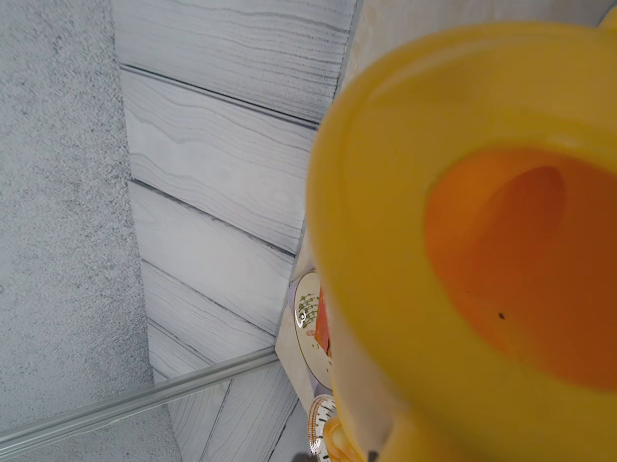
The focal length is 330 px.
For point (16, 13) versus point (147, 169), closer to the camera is point (16, 13).
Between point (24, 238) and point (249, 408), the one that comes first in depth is point (24, 238).
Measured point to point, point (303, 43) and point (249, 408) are 62.5 centimeters apart.
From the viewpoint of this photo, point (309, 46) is 44.0 centimeters away.
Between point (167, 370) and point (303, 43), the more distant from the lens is point (167, 370).
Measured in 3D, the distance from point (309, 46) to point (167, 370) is 60.7 centimeters.
